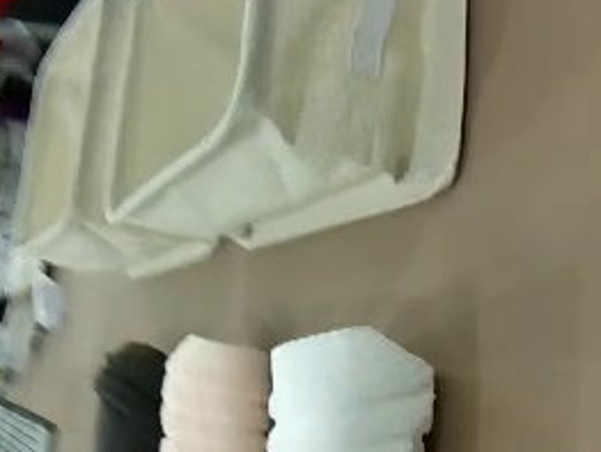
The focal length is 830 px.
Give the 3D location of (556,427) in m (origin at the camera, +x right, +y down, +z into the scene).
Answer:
(0.113, 0.088, 0.347)

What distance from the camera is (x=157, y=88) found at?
25.70 inches

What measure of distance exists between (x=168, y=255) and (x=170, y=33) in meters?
0.225

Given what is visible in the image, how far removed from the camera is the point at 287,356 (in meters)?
0.407

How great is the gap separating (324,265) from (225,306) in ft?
0.538

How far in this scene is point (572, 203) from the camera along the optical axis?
36.3 cm

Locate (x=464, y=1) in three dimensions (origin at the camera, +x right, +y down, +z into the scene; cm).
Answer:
(9.1, -12.6, 44.6)

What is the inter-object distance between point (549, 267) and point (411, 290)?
10.7cm

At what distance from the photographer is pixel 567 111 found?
0.373 metres

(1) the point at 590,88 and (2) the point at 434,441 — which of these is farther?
(2) the point at 434,441

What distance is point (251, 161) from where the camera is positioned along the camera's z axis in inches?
17.00

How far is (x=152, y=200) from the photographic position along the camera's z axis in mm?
524

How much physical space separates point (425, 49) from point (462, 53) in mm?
21

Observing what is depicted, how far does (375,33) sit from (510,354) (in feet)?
0.577

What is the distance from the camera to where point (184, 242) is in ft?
2.385

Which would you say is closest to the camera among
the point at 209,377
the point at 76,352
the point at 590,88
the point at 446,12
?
the point at 590,88

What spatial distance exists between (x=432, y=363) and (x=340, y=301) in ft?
0.348

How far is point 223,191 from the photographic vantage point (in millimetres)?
485

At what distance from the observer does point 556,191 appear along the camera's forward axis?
14.70 inches

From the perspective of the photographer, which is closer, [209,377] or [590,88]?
[590,88]

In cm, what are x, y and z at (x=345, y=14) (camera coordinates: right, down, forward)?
(2.3, -10.7, 41.4)

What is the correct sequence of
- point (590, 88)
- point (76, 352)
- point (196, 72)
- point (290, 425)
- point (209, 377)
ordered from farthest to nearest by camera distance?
point (76, 352), point (196, 72), point (209, 377), point (290, 425), point (590, 88)

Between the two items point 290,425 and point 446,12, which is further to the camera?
point 446,12
